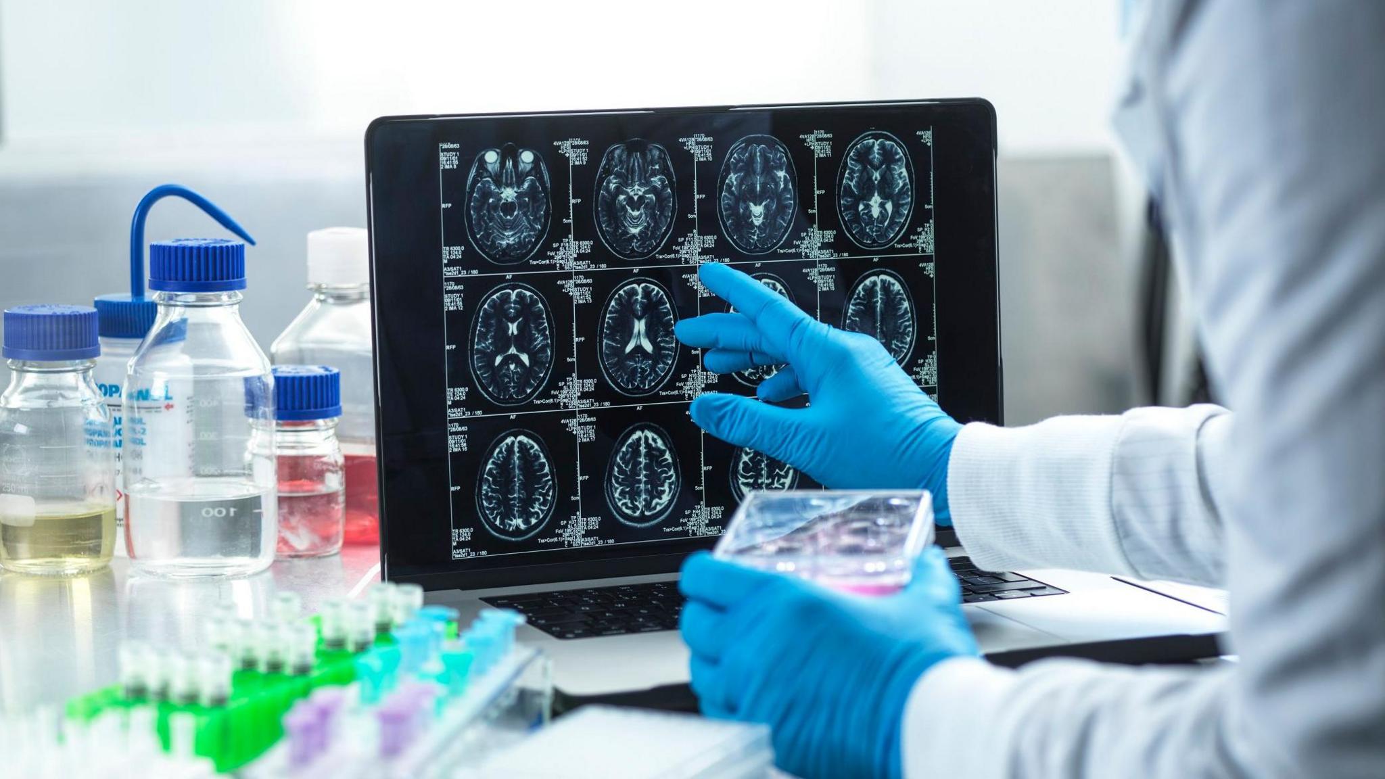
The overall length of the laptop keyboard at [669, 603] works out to 296 mm.
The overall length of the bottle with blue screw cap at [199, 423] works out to 183 mm.
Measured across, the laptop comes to 331 mm.
